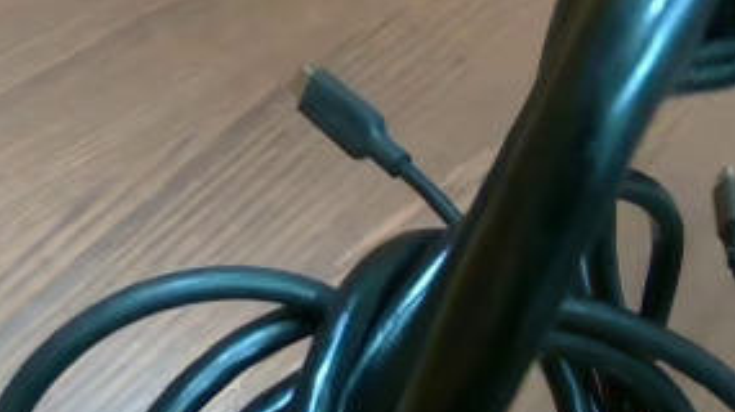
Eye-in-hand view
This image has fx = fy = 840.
* **depth at pixel (220, 24):** 556 mm
* **depth to pixel (295, 145):** 502 mm
* **pixel (599, 86) depth value:** 52 mm
* **depth at pixel (604, 328):** 113 mm
* **range offset pixel (78, 9) behind pixel (591, 130):** 488 mm
* **pixel (372, 55) z distance from camera:** 565 mm
* **estimated 3D distance, pixel (220, 24) to pixel (295, 145):** 114 mm
